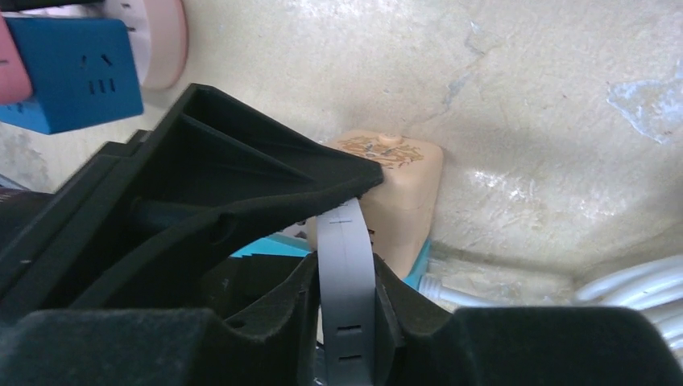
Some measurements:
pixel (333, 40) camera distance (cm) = 19
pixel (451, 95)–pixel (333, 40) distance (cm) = 7
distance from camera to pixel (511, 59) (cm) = 16
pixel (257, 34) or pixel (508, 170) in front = pixel (508, 170)
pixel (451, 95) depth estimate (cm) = 18
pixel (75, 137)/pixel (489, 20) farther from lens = pixel (75, 137)
